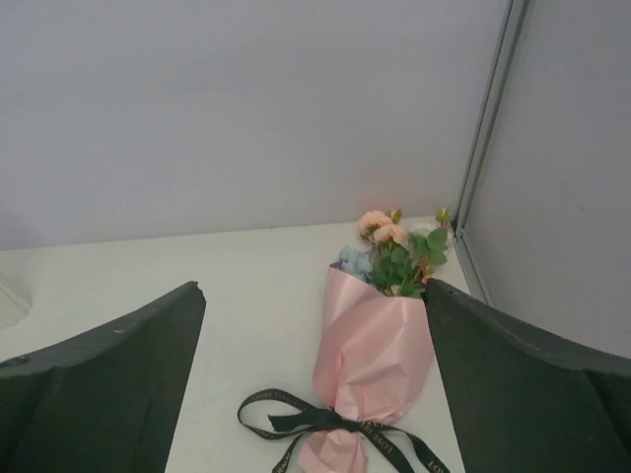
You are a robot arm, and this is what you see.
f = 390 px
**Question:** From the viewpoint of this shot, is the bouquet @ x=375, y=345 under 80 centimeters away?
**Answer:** yes

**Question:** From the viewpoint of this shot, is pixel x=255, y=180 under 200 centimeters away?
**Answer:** yes

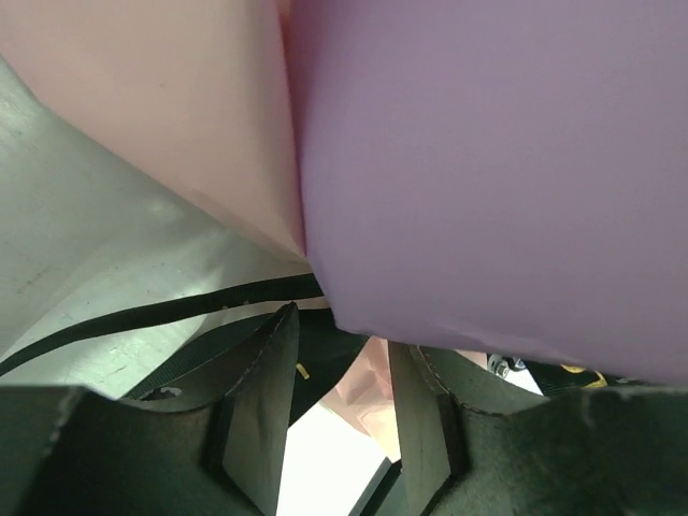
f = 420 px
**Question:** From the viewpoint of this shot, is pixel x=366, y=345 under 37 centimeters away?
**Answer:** yes

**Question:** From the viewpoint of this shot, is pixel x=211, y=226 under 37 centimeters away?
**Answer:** yes

